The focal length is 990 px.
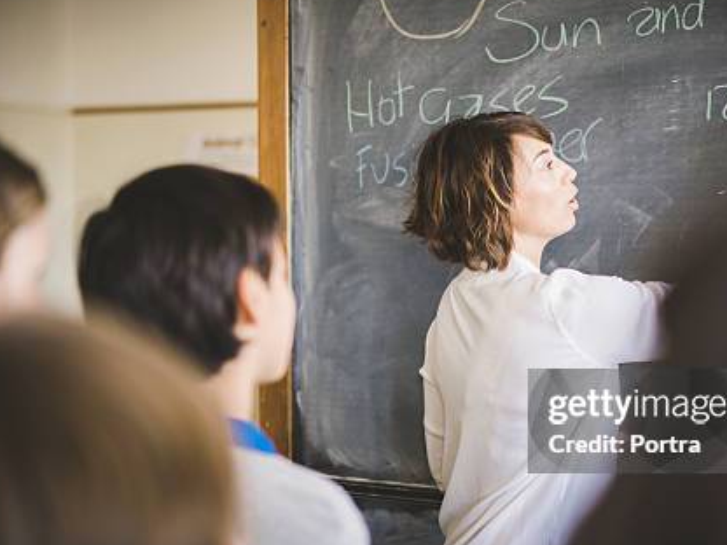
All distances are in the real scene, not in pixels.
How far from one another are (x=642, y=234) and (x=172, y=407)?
157 cm

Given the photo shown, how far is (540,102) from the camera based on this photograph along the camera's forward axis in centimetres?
208

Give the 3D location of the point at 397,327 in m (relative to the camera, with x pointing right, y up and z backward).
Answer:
(0.08, -0.13, -2.27)

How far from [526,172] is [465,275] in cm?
23

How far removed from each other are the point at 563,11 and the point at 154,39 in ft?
4.13

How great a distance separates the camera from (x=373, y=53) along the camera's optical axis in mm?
2288

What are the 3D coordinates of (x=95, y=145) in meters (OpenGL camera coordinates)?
(-0.78, 0.37, -2.97)

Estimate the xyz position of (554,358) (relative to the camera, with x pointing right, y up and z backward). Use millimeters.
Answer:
(324, -147, -1655)

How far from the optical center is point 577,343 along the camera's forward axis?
165 cm

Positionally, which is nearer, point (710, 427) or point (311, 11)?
point (710, 427)

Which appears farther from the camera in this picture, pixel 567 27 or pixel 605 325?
pixel 567 27

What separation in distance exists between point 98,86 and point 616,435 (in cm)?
187

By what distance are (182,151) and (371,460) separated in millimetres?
1046

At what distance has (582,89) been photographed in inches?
79.8

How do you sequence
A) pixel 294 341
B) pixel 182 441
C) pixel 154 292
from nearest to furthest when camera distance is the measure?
1. pixel 182 441
2. pixel 154 292
3. pixel 294 341

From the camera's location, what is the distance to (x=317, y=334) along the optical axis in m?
2.38

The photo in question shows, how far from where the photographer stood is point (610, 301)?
1.68m

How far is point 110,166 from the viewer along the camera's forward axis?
2939mm

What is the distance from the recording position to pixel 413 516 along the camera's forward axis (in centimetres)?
224

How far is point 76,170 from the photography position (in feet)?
9.89

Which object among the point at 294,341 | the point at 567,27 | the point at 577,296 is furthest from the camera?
the point at 294,341

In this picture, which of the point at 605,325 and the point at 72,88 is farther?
the point at 72,88

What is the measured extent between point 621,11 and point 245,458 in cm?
142
